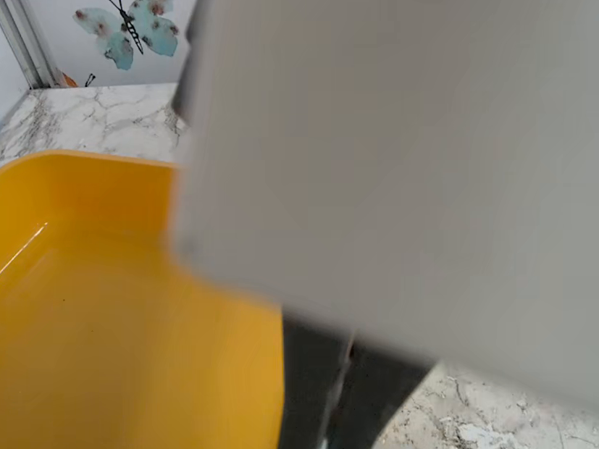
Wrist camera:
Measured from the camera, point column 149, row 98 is 64 cm away.
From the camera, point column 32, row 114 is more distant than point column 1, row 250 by 21 cm.
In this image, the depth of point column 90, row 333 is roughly 39 cm.
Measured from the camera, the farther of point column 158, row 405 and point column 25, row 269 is point column 25, row 269.
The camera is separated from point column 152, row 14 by 68 cm.
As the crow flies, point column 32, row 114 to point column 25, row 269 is 29 cm.
